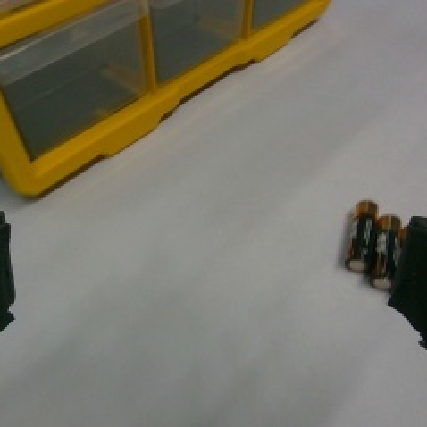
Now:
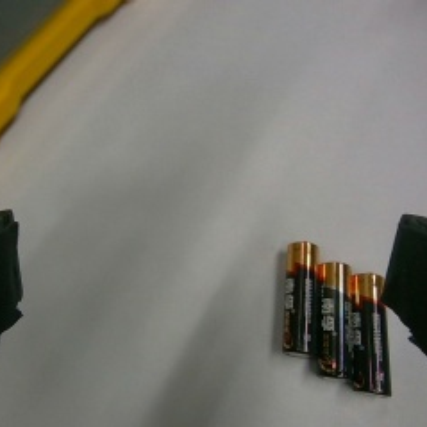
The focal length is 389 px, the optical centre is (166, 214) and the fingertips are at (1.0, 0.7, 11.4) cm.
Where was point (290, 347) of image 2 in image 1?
[352, 256]
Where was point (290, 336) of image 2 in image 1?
[351, 252]
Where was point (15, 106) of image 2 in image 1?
[176, 104]
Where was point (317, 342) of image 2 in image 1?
[371, 259]
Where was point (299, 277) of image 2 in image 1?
[362, 219]
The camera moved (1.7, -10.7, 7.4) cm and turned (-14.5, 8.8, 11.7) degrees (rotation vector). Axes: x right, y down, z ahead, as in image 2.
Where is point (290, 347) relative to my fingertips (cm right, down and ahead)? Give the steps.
Same point in image 1: (352, 256)
Lens distortion: small
Corrected for the turn = (352, 256) rotated by (14.5, -8.8, -11.7) degrees = (280, 127)
Shift in y = 127 - 347 = -220 px
Pixels from centre = 127 - 214 = -87 px
Depth = (focal length * move down - pixels from centre * move ahead) / shift = (389 * (-10.7) - (-87) * 7.4) / (-220) = (-4162.3 - (-643.8)) / (-220) = -3518.5 / (-220) = 16.0 cm
Right of the camera = (x - centre x) * depth / focal length = (290 - 166) * 16.0 / 389 = 5.1 cm
Down from the camera = (y - centre y) * depth / focal length = (347 - 214) * 16.0 / 389 = 5.5 cm
From the fingertips = (right, down, depth) - fingertips = (5.1, 5.5, 16.0) - (1.0, 0.7, 11.4) = (4.1, 4.8, 4.6) cm
Is that point where the fingertips would close? no
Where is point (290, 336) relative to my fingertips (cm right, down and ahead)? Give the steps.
Same point in image 1: (351, 252)
Lens distortion: small
Corrected for the turn = (351, 252) rotated by (14.5, -8.8, -11.7) degrees = (279, 123)
Shift in y = 123 - 336 = -213 px
Pixels from centre = 123 - 214 = -91 px
Depth = (focal length * move down - pixels from centre * move ahead) / shift = (389 * (-10.7) - (-91) * 7.4) / (-213) = (-4162.3 - (-673.4)) / (-213) = -3488.9 / (-213) = 16.4 cm
Right of the camera = (x - centre x) * depth / focal length = (290 - 166) * 16.4 / 389 = 5.2 cm
Down from the camera = (y - centre y) * depth / focal length = (336 - 214) * 16.4 / 389 = 5.1 cm
From the fingertips = (right, down, depth) - fingertips = (5.2, 5.1, 16.4) - (1.0, 0.7, 11.4) = (4.2, 4.4, 5.0) cm
Is that point where the fingertips would close? no
